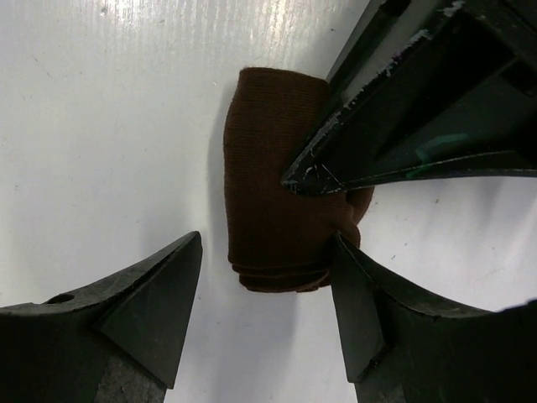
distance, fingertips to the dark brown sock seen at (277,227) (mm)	18
